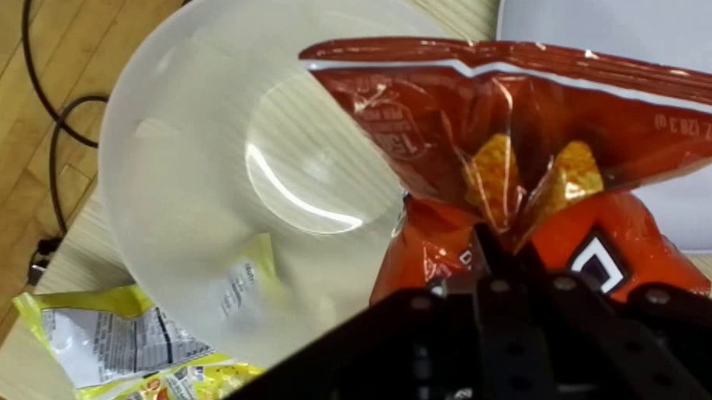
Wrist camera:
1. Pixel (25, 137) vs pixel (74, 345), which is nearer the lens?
Pixel (74, 345)
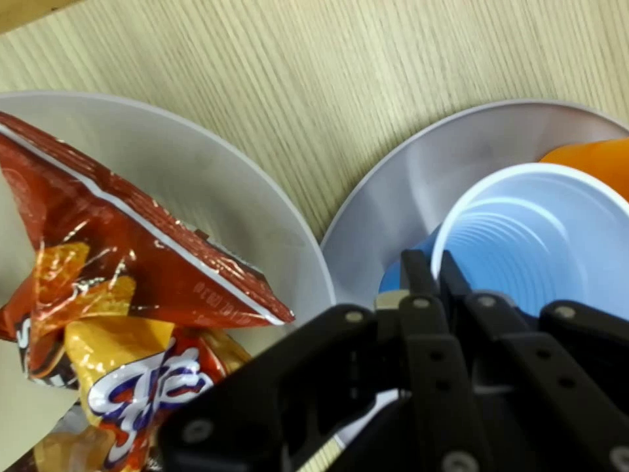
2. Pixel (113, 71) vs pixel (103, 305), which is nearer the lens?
Pixel (103, 305)
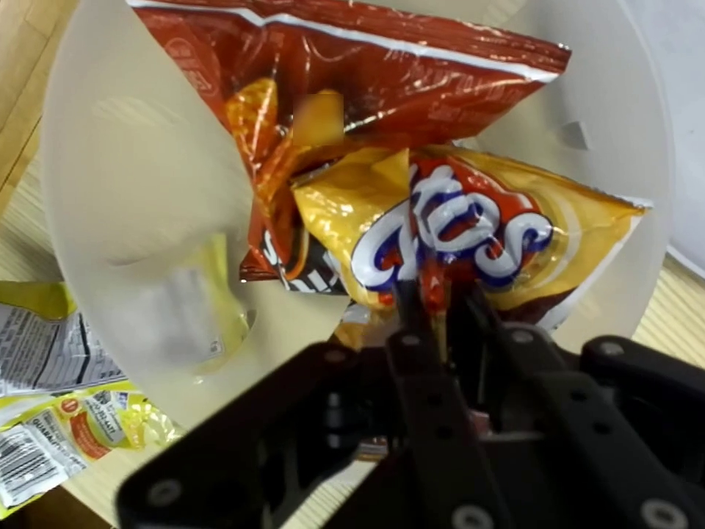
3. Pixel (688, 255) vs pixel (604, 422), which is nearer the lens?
Pixel (604, 422)
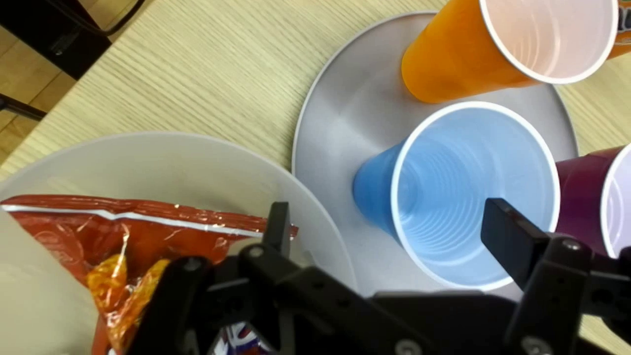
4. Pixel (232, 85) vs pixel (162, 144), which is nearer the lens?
Pixel (162, 144)
